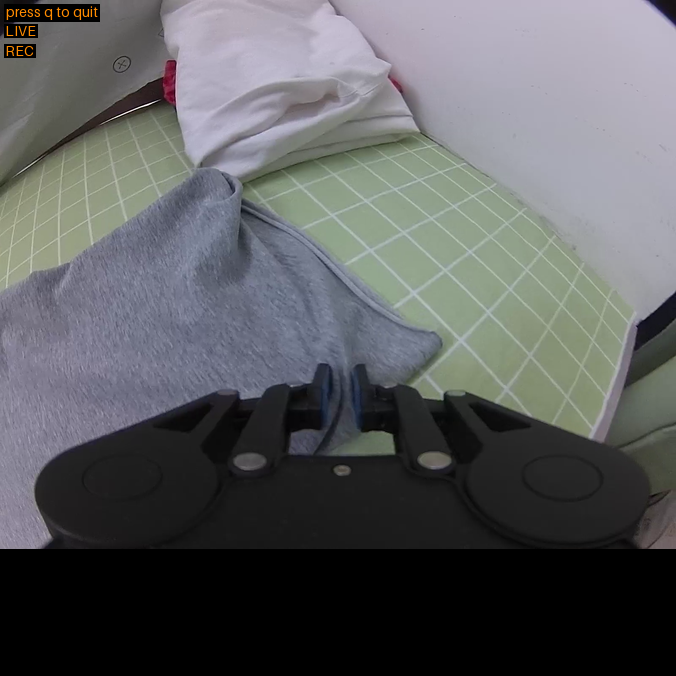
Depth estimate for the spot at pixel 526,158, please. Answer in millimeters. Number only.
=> 287
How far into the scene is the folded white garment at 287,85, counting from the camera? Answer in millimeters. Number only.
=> 234
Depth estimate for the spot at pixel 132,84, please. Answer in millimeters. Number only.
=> 310
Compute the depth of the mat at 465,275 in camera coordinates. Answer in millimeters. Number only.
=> 241
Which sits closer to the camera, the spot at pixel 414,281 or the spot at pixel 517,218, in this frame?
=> spot at pixel 414,281
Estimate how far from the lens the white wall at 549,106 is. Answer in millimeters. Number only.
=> 230
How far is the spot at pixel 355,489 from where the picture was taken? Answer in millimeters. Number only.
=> 49
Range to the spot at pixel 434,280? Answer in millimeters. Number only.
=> 233
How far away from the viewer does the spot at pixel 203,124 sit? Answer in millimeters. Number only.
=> 232
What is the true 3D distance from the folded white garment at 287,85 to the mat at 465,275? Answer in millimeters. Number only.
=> 227
